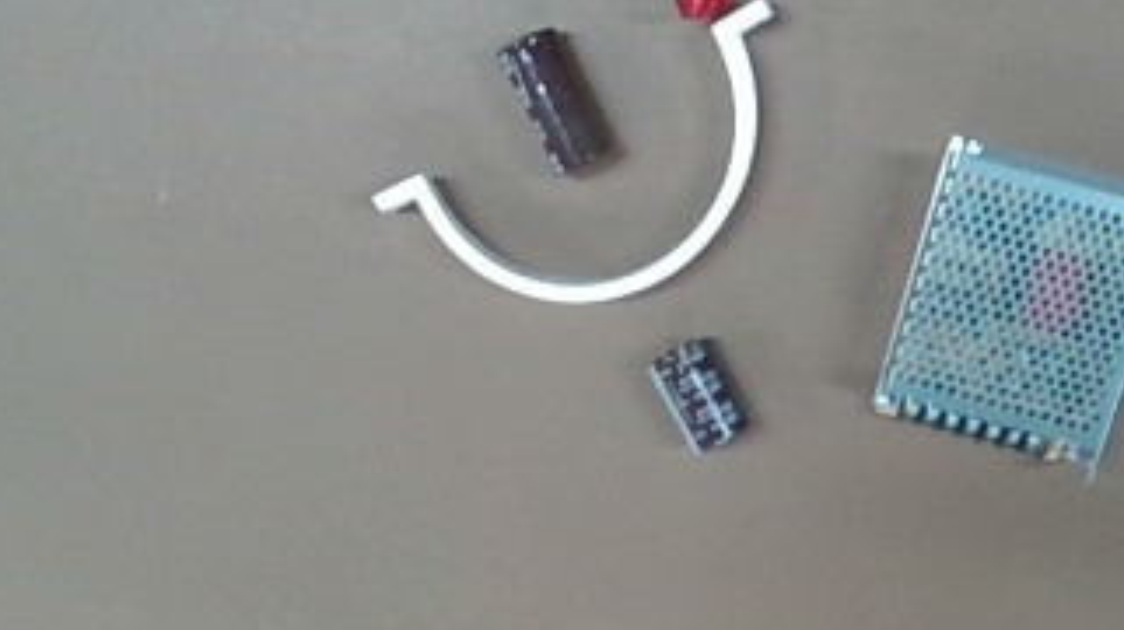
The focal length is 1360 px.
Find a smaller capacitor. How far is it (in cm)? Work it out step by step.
Position in the image: (540, 68)
Edge pixels: (524, 36), (589, 167)
Size in the image = √((589 - 524)² + (167 - 36)²) = 146 px
True size ≈ 6.4 cm
Depth = focal length · true size / size in the image = 1360 · 6.4 / 146 = 59.6 cm
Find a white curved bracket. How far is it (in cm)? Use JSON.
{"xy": [414, 194], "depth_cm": 61.4}
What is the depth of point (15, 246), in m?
0.658
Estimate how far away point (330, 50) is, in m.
0.627
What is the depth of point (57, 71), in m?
0.640
